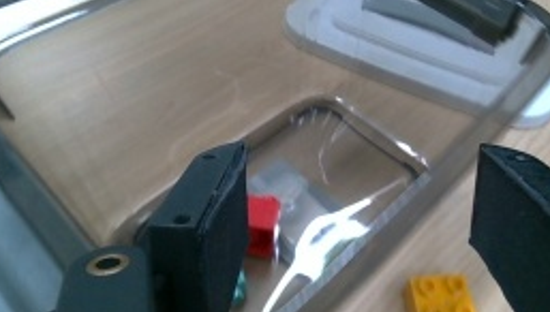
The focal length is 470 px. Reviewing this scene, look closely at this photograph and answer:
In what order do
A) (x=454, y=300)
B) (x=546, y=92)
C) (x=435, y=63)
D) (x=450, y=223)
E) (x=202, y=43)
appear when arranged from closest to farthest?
(x=454, y=300) → (x=202, y=43) → (x=450, y=223) → (x=435, y=63) → (x=546, y=92)

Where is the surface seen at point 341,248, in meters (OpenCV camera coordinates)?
(0.040, 0.056, 0.277)

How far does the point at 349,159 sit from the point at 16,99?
0.658 feet

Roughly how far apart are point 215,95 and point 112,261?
0.24 m

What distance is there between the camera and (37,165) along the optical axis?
8.06 inches

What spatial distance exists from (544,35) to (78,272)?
0.742ft

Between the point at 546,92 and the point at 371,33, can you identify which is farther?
the point at 546,92

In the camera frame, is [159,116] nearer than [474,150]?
No

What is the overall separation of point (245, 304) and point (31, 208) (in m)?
0.14

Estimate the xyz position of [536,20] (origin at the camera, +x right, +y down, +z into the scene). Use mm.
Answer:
(130, -68, 218)

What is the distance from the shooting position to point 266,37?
0.989 ft

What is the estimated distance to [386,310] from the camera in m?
0.26

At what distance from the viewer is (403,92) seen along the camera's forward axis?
0.37 meters

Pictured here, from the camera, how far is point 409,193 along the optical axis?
0.494 ft

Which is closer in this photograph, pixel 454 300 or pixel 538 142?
pixel 454 300

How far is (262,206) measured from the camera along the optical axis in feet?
0.83

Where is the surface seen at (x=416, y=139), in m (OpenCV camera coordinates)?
(0.105, -0.012, 0.335)

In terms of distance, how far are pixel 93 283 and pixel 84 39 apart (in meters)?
0.17

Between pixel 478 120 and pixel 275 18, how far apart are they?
6.35 inches

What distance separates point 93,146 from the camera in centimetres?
24.5

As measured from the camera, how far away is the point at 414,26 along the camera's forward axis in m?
0.30

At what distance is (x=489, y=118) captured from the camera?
0.567 ft

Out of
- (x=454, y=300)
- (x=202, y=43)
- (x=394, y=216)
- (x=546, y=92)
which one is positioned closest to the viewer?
(x=394, y=216)
